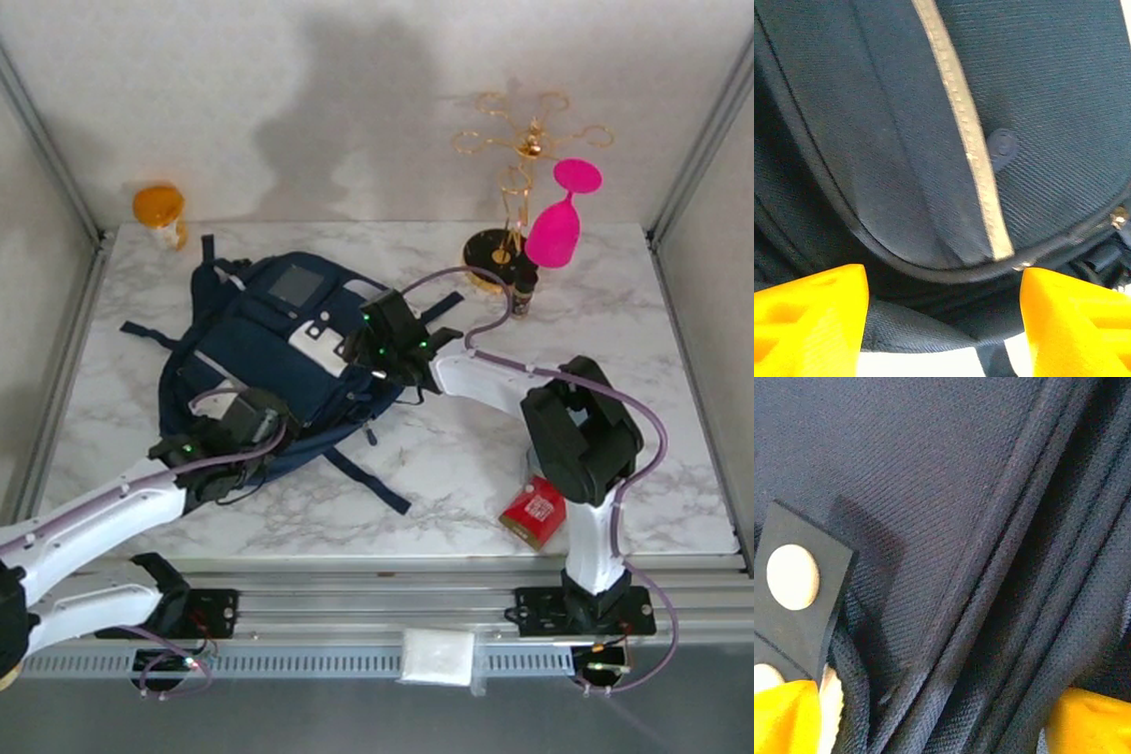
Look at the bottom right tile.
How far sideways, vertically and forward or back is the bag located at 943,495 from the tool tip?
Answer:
0.002 meters to the right, 0.043 meters up, 0.018 meters forward.
